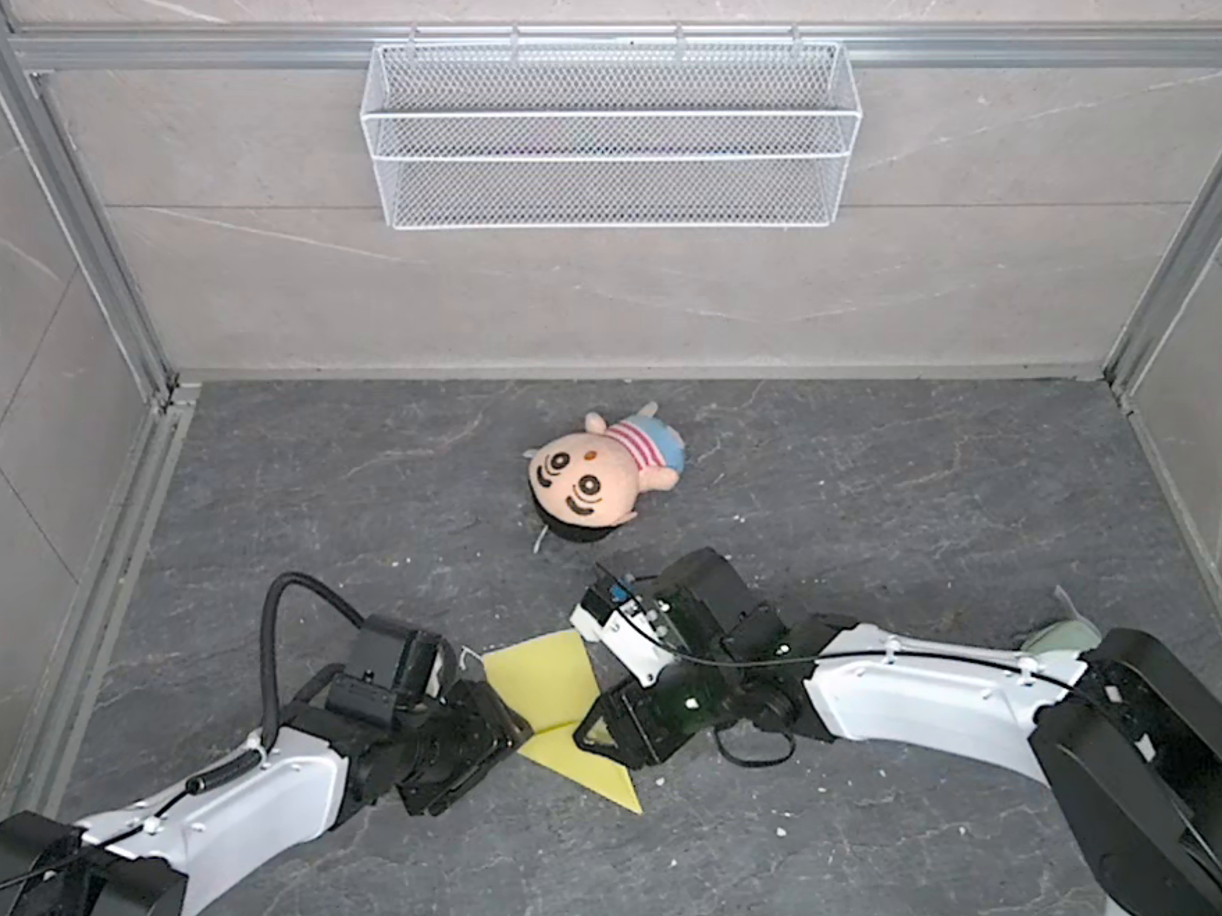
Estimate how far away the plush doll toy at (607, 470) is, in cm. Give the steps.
Edges: (534, 510), (680, 430)
True size ≈ 18.3 cm
Apparent size = √((680 − 534)² + (510 − 430)²) = 166 px
Focal length ≈ 1010 px
Distance = focal length × true size / apparent size = 1010 × 18.3 / 166 = 111.3 cm
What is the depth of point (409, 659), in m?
0.734
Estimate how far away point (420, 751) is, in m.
0.760
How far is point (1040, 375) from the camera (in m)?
1.274
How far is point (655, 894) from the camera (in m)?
0.849
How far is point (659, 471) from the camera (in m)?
1.067
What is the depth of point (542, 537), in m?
1.057
